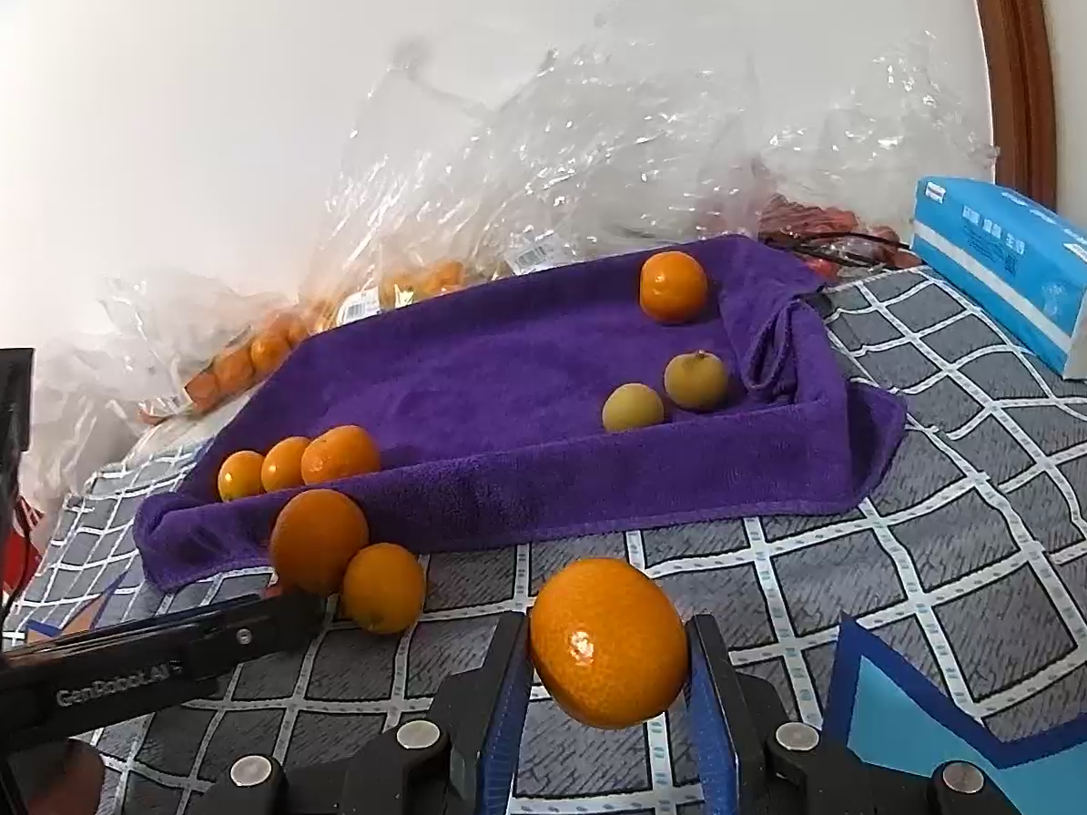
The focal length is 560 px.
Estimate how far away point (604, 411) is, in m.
0.24
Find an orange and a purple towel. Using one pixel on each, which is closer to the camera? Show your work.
Orange: at (609, 646), depth ≈ 10.1 cm
Purple towel: at (478, 391), depth ≈ 30.5 cm
Depths: 10.1 < 30.5
Answer: orange
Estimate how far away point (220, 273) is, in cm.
48.3
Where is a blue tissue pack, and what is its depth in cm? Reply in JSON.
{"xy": [1070, 296], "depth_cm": 17.9}
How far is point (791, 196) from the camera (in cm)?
38.4
